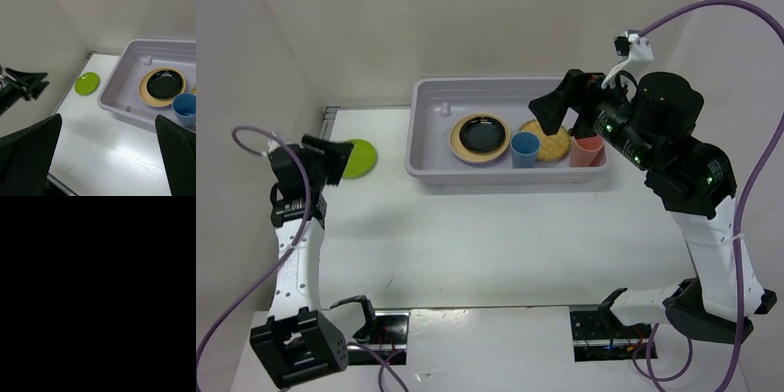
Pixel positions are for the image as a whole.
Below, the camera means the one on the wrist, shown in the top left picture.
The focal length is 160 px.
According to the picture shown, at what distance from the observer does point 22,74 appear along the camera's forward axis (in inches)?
20.55

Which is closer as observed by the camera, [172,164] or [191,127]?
[172,164]

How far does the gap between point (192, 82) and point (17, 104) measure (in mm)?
813

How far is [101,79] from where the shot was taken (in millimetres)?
894

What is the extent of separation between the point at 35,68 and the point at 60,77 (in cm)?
16.1

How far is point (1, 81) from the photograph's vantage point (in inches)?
20.81

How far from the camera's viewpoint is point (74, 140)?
0.775m

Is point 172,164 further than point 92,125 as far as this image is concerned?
No

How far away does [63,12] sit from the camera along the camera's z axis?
0.876 meters

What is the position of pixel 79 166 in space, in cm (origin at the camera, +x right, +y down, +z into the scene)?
(-7.8, 29.3, 69.7)

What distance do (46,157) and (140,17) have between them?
2.283 feet

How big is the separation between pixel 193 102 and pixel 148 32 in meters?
0.382

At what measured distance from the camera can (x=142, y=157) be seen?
0.592m

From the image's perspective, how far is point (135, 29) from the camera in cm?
72.5

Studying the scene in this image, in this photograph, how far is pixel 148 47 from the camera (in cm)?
75.7

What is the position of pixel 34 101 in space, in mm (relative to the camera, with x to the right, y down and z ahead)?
(-332, 16, 878)

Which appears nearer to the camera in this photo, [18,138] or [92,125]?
[18,138]
